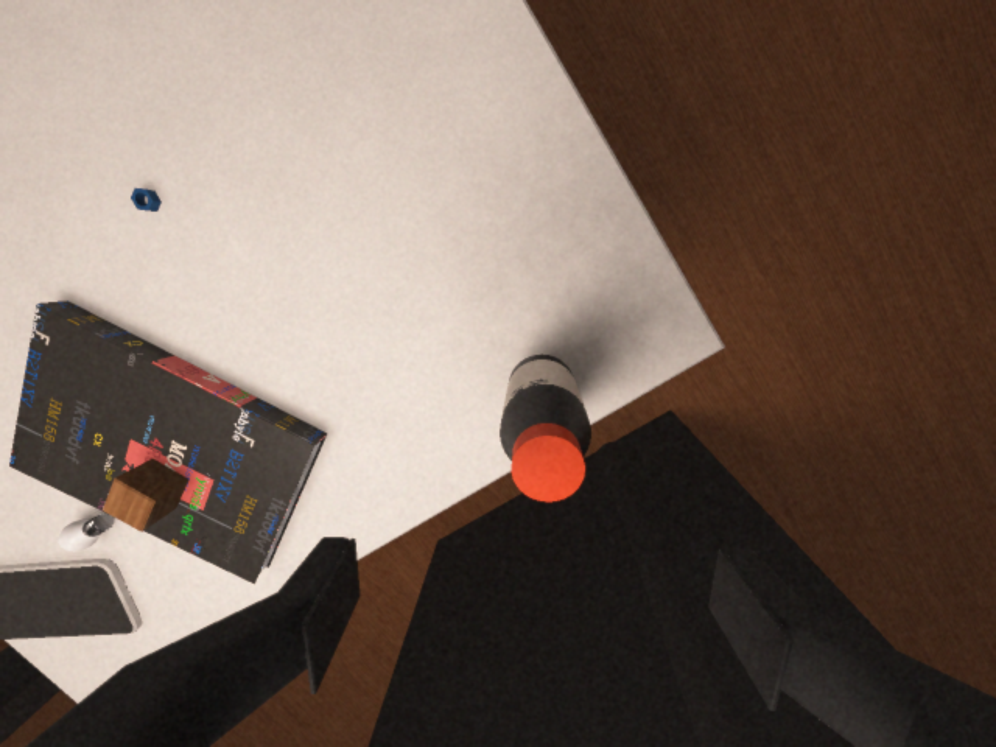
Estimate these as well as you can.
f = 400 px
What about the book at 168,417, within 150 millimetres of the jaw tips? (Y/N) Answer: N
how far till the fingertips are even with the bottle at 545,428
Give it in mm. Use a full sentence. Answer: The forward distance from the fingertips along the approach axis to the bottle at 545,428 is 56 millimetres.
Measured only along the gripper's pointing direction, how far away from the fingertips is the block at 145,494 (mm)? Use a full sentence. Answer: In the gripper's forward direction, the gap from the tips to the block at 145,494 measures 132 millimetres.
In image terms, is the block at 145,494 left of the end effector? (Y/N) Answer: Y
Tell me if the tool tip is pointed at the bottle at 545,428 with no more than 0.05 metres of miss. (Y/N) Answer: Y
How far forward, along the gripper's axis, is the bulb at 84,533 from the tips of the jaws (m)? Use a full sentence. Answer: The bulb at 84,533 lies ahead of the gripper tips, along the gripper axis, by 0.166 metres.
